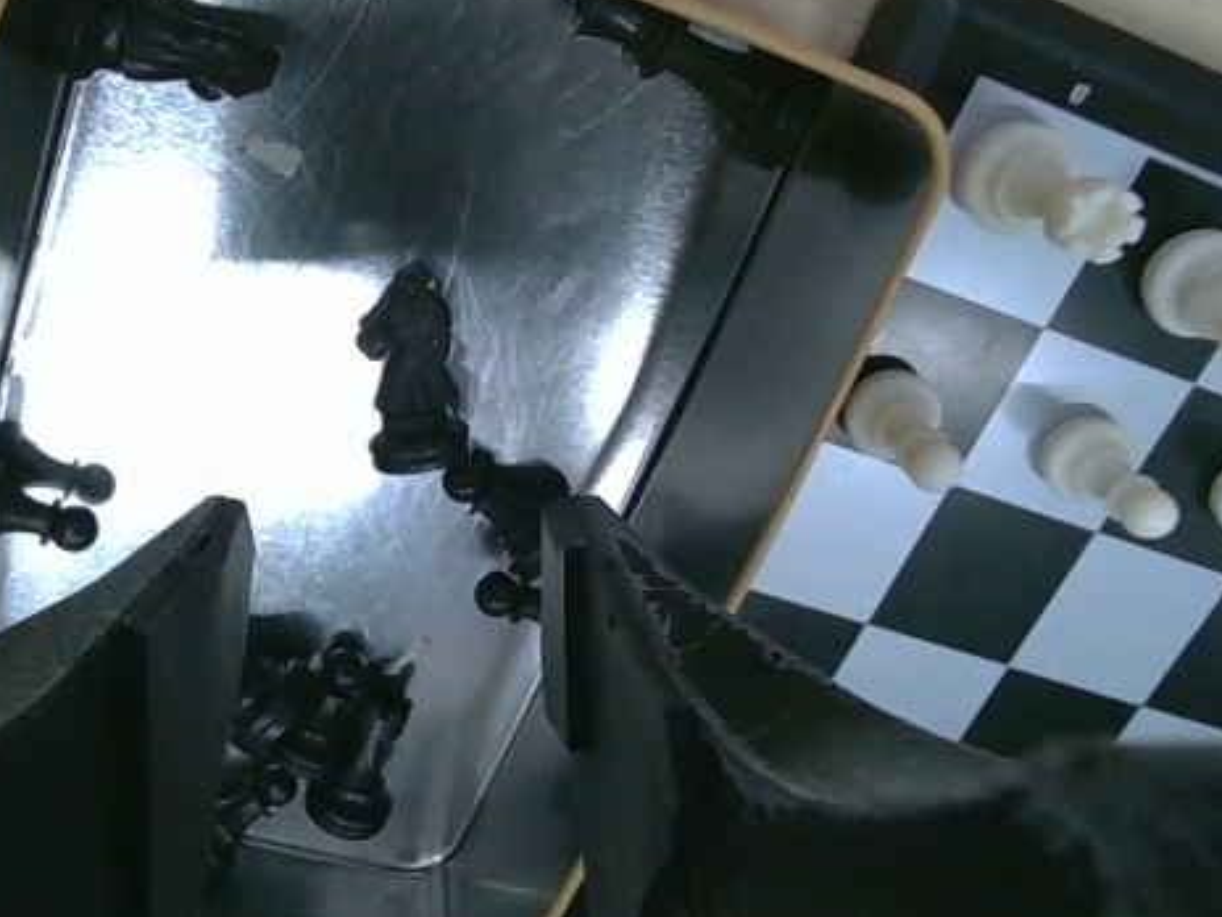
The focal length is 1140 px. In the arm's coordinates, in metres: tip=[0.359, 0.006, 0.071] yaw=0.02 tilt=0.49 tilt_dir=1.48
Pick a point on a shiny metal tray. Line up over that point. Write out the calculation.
Shiny metal tray: pixel (177, 238)
Going straight down, the gripper lands at: (406, 371)
Offset right in the picture: about -0.038 m
Offset up in the picture: about 0.024 m
Picture right, in the arm's axes = (cos(yaw), sin(yaw)) = (cos(0.02), sin(0.02)) = (1.000, 0.020)
Picture up, in the arm's axes = (-sin(yaw), cos(yaw)) = (-0.020, 1.000)
Move = offset right * picture right + offset up * picture up = -0.038 * (1.000, 0.020) + 0.024 * (-0.020, 1.000) = (-0.038, 0.023) m
Target = tip + move = (0.359, 0.006) + (-0.038, 0.023) = (0.321, 0.029) m
Distance to move = sqrt((-0.038)^2 + 0.023^2) = 0.044 m
Lined up already (within 0.02 m)? 0.044 >= 0.02, so no
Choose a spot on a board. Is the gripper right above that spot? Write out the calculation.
Board: pixel (1023, 628)
Going straight down, the gripper lands at: (406, 371)
Offset right in the picture: about 0.115 m
Offset up in the picture: about -0.050 m
Picture right, in the arm's axes = (cos(yaw), sin(yaw)) = (cos(0.02), sin(0.02)) = (1.000, 0.020)
Picture up, in the arm's axes = (-sin(yaw), cos(yaw)) = (-0.020, 1.000)
Move = offset right * picture right + offset up * picture up = 0.115 * (1.000, 0.020) + (-0.050) * (-0.020, 1.000) = (0.116, -0.048) m
Target = tip + move = (0.359, 0.006) + (0.116, -0.048) = (0.475, -0.042) m
Distance to move = sqrt(0.116^2 + (-0.048)^2) = 0.126 m
Lined up (within 0.02 m)? 0.126 >= 0.02, so no
